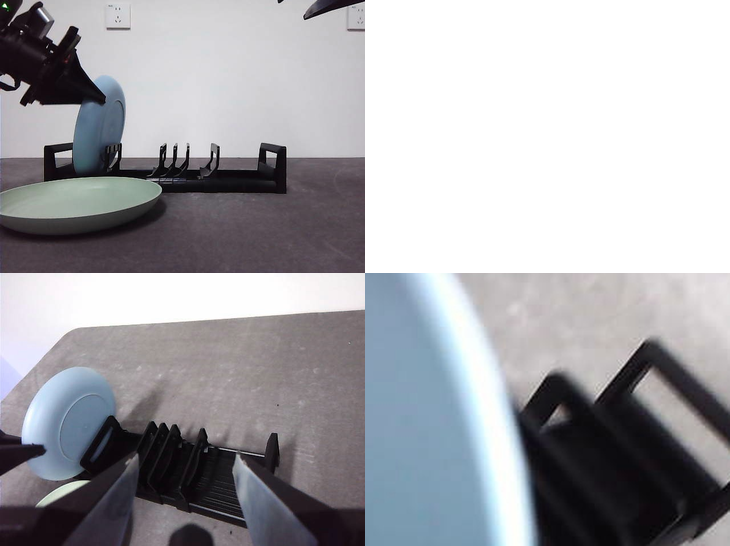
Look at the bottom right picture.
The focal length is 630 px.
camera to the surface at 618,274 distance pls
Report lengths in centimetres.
It's about 69.3cm away.
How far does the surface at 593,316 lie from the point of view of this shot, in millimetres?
Roughly 602mm from the viewpoint.
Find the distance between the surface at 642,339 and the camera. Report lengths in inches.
24.2in.
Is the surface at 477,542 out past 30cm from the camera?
No.
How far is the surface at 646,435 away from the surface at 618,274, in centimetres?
About 29.7cm.
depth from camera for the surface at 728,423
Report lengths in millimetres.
415mm or so.
